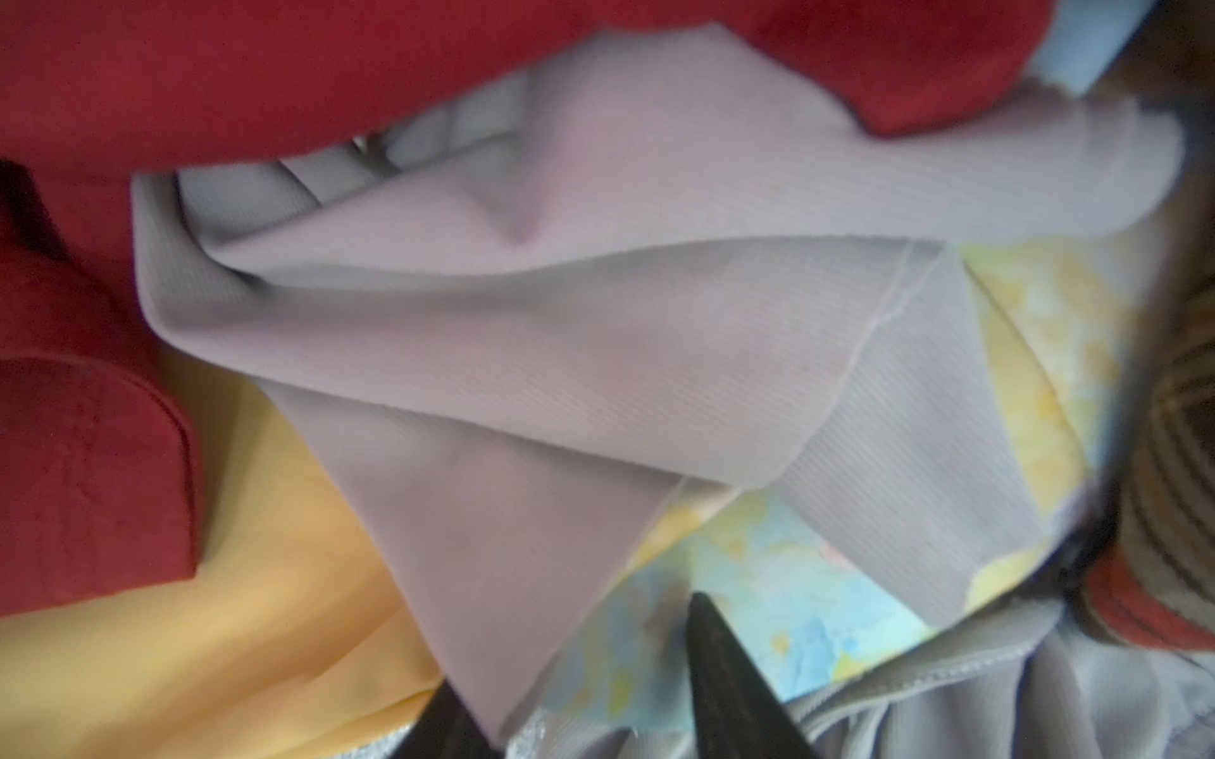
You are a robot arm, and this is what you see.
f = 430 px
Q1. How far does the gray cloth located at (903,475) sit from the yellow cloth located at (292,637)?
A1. 148 mm.

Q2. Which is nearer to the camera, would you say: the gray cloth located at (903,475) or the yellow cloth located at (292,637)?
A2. The gray cloth.

